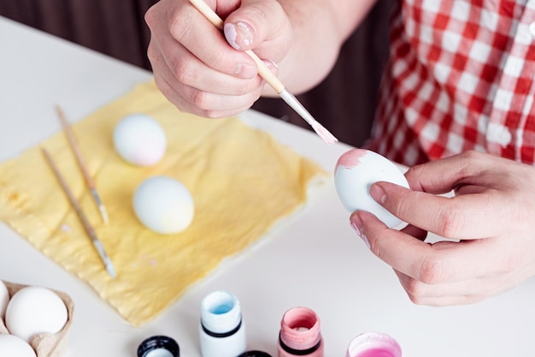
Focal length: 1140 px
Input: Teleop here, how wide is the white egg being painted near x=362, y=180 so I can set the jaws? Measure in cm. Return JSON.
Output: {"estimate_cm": 4.2}
